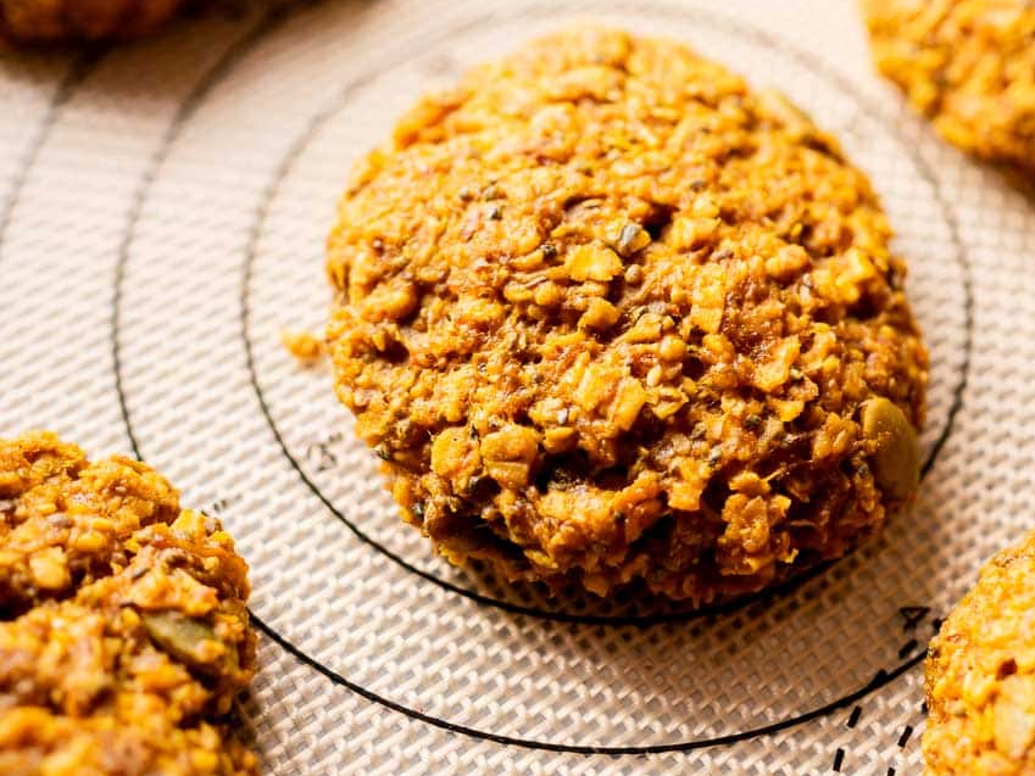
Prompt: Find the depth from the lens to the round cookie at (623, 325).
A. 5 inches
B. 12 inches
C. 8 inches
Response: B

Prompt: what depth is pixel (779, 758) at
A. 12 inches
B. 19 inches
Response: A

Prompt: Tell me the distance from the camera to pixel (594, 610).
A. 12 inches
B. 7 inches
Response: A

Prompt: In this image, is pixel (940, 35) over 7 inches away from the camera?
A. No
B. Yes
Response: B

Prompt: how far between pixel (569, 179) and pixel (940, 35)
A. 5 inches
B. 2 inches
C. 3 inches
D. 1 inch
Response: B

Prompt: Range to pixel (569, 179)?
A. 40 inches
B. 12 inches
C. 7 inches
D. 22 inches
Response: B

